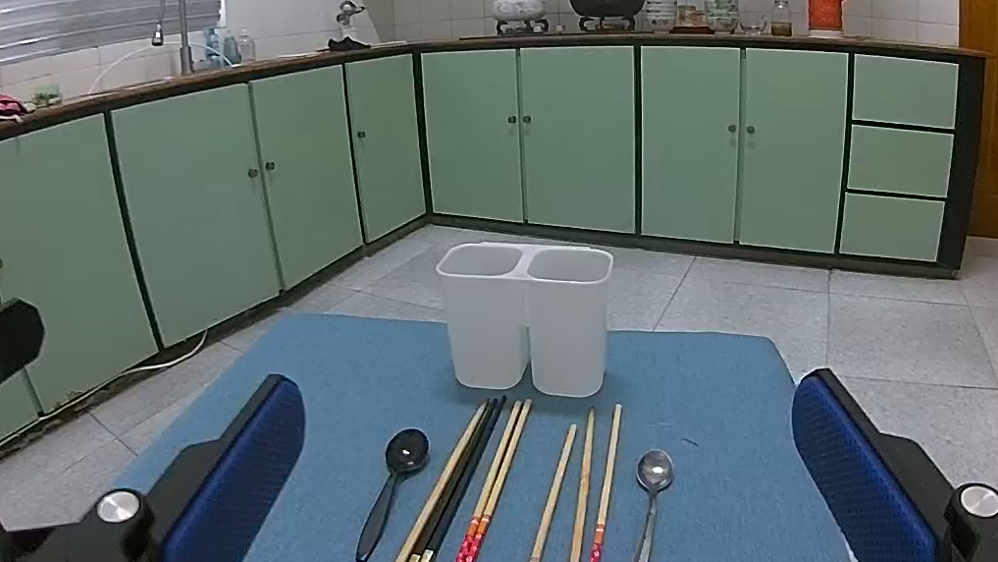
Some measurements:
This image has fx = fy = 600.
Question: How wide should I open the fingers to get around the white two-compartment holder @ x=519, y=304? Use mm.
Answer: roughly 143 millimeters

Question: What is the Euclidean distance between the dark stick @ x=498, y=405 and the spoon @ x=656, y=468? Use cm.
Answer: roughly 16.0 centimeters

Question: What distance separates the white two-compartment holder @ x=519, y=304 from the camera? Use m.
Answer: roughly 0.514 meters

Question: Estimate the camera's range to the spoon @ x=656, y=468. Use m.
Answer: roughly 0.430 meters

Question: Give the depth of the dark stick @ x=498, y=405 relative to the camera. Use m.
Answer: roughly 0.523 meters

